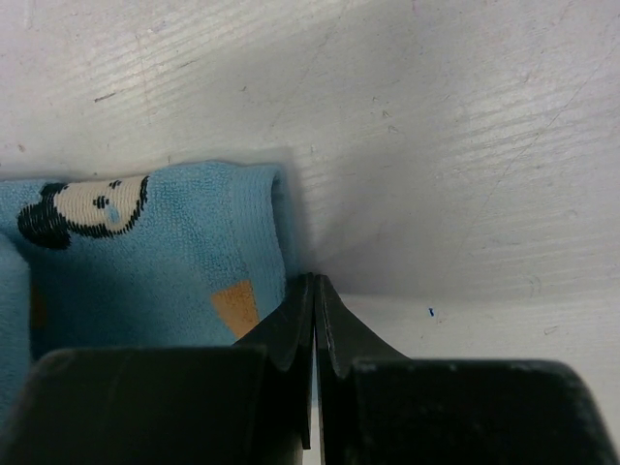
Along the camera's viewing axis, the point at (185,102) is 4.9 inches out.
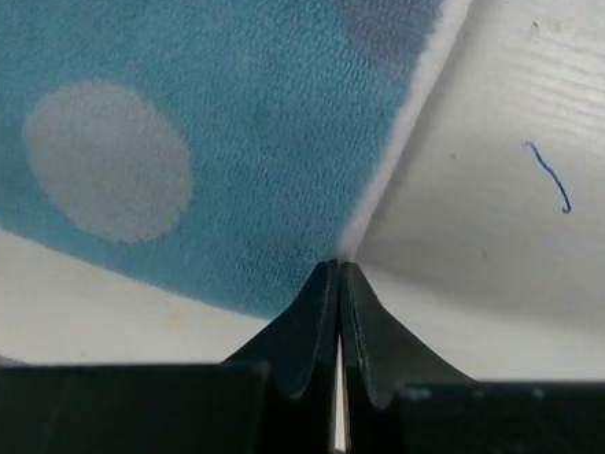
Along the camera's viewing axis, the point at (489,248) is 6.0 inches out.
